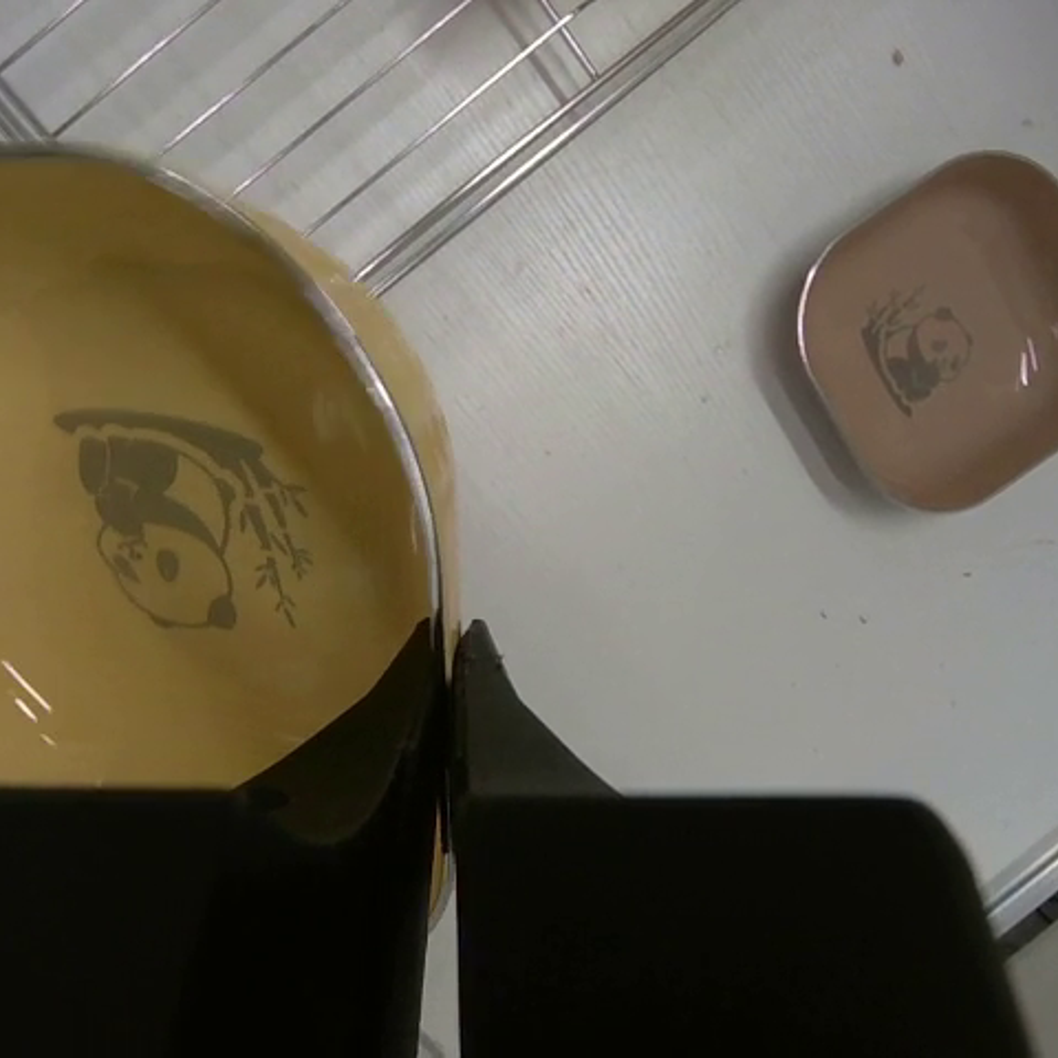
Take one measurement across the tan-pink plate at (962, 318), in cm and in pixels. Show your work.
Actual span ≈ 14.1 cm
Edges: (884, 210), (1048, 456)
Span in pixels = √((1048 − 884)² + (456 − 210)²) = 296 px
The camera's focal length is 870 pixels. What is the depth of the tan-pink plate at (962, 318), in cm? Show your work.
Distance = focal length × actual span / span in pixels = 870 × 14.1 / 296 = 41.4 cm
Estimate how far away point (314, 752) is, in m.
0.088
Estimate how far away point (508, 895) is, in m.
0.031
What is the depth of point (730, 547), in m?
0.427
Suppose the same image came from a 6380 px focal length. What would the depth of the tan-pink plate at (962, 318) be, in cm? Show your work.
Distance = focal length × actual span / span in pixels = 6380 × 14.1 / 296 = 303.9 cm
